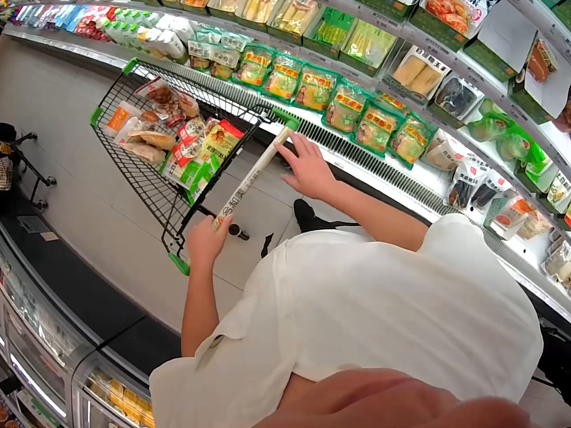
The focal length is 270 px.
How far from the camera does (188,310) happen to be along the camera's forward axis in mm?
549

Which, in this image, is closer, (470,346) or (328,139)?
(470,346)

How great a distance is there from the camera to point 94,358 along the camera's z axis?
0.944m

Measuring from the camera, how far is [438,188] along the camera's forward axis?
114.4 cm

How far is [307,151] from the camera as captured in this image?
26.44 inches

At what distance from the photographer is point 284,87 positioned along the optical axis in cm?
113.3

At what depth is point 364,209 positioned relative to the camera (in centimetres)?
60.0

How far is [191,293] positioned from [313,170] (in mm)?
413

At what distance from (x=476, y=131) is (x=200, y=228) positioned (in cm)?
92.5

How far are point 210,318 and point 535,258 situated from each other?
5.947 ft

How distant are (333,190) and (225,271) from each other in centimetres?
127.2

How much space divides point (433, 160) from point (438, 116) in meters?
0.383

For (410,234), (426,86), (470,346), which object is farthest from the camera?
(426,86)

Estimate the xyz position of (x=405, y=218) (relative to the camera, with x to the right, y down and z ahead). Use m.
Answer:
(0.274, 0.011, 0.585)

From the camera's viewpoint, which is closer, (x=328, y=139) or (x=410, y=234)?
(x=410, y=234)

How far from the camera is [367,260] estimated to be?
345 mm

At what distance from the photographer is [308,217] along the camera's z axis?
163.5cm

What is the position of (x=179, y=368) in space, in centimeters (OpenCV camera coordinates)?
(-15.9, 22.5, 33.1)

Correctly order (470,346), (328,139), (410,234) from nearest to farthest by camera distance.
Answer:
(470,346), (410,234), (328,139)

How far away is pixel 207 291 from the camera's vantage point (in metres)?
0.603

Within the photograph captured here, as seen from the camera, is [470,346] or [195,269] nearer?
[470,346]

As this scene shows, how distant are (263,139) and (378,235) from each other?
33.21 inches

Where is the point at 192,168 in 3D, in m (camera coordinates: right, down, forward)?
(-0.439, -0.213, 1.224)
